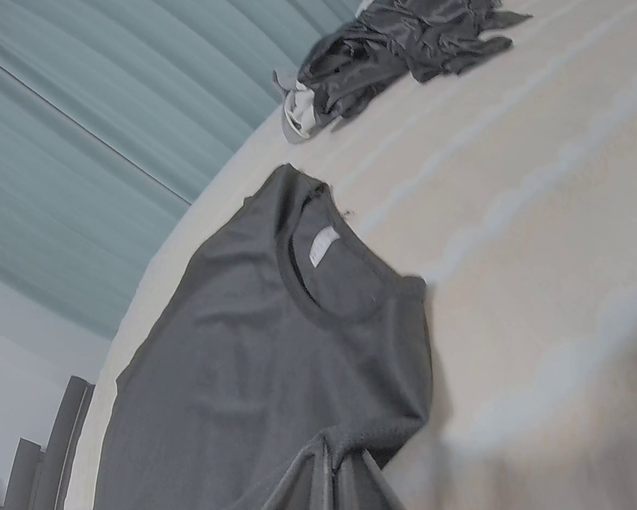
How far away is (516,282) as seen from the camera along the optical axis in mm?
106

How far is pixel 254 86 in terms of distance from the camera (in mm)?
1382

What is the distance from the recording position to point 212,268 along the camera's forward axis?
38.4cm

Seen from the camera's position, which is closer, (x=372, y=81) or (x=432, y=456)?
(x=432, y=456)

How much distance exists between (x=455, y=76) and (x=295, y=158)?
0.881ft

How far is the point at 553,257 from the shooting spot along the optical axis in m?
0.099

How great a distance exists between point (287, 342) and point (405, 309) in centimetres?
9.2

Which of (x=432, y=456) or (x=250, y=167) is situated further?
(x=250, y=167)

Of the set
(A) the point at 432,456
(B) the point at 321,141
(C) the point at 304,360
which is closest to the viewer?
(A) the point at 432,456

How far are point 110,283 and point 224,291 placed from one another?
2160 millimetres

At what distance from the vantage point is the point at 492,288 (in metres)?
0.113

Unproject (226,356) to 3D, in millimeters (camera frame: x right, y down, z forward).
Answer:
(-83, 89, 233)

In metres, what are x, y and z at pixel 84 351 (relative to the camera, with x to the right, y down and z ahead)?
(-2.044, 0.756, 1.900)

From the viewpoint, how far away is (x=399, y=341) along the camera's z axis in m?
0.114

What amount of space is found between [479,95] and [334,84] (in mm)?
221

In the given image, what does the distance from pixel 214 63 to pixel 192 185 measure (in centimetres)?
69.8

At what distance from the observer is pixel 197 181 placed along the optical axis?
1.609 meters

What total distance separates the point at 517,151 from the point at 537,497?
176 mm

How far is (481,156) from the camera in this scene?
0.543 ft

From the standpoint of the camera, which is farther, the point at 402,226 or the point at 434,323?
the point at 402,226

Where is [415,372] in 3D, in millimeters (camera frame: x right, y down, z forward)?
(40, 47, 104)

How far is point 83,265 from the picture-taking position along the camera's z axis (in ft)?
5.611

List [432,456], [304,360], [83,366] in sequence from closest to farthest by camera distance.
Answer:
1. [432,456]
2. [304,360]
3. [83,366]
